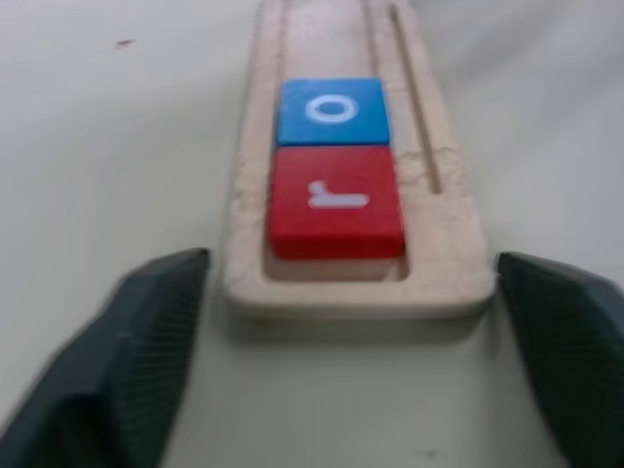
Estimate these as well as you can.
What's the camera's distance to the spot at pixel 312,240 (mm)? 96 millimeters.
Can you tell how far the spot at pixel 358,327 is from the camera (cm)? 10.0 centimeters.
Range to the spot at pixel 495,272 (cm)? 10.0 centimeters.
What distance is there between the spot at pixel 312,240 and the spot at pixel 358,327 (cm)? 2.2 centimeters.
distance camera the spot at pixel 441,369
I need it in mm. 94 millimeters.
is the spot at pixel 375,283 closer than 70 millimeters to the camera No.
